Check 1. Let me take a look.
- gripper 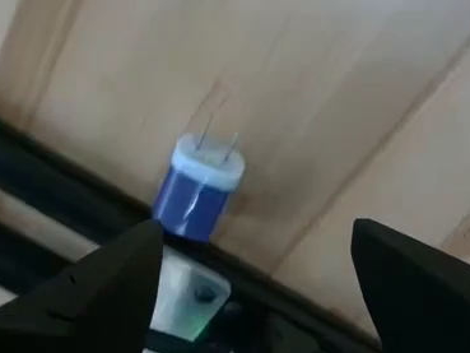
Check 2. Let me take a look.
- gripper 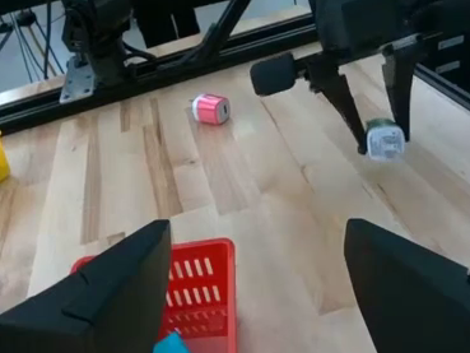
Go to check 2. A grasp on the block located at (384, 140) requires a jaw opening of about 0.03 m.
